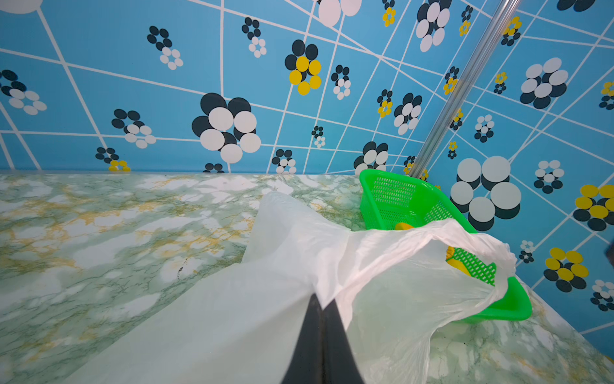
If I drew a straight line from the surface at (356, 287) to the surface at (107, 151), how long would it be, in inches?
Approximately 24.4 in.
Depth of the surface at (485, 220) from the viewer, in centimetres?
Its depth is about 68.0 cm.
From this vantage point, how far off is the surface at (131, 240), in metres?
0.394 m or so.
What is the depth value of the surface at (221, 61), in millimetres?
About 470 mm.
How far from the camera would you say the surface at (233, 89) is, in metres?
It's about 0.509 m away.
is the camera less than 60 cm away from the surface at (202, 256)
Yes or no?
Yes.
